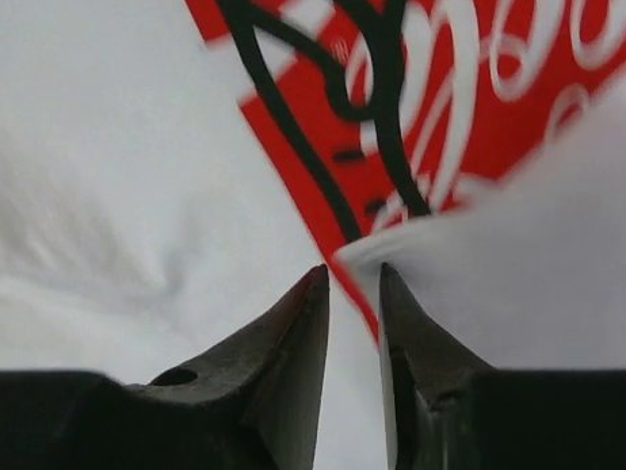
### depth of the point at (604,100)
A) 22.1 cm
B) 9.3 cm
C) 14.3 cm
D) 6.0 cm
C

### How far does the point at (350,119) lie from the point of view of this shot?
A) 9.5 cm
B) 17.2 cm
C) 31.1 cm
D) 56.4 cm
B

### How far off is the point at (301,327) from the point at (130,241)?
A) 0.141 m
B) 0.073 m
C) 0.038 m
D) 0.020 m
A

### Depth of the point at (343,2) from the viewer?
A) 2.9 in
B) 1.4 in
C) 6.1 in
C

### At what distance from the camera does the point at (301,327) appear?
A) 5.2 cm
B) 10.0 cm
B

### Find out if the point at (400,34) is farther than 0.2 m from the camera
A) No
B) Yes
A

